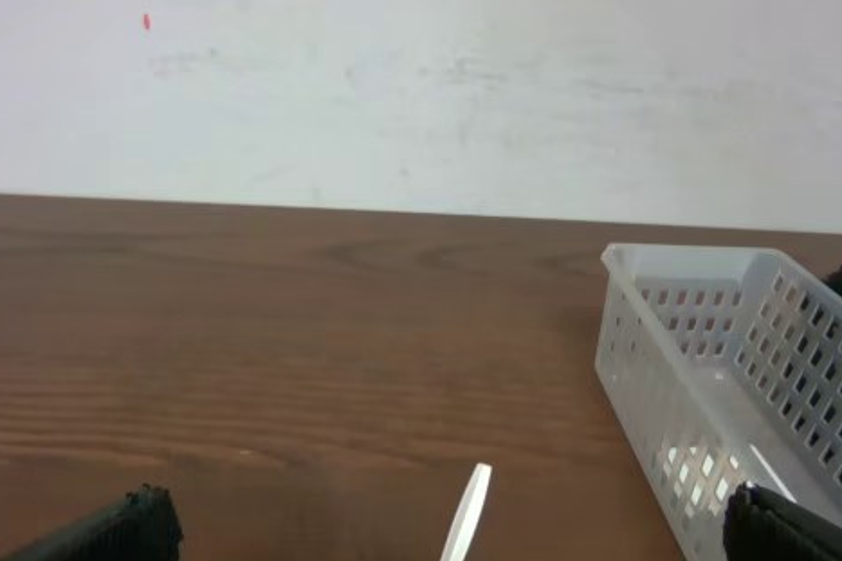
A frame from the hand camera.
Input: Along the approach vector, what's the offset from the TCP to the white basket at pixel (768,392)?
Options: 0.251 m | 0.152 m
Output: 0.251 m
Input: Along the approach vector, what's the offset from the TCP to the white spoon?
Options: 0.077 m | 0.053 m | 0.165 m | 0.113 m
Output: 0.165 m
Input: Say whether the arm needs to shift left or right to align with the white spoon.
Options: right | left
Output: right
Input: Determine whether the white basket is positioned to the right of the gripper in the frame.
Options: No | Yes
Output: Yes
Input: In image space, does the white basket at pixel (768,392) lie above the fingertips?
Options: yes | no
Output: yes
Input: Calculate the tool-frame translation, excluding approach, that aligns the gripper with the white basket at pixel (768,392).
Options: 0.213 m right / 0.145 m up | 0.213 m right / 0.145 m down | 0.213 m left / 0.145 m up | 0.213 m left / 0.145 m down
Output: 0.213 m right / 0.145 m down
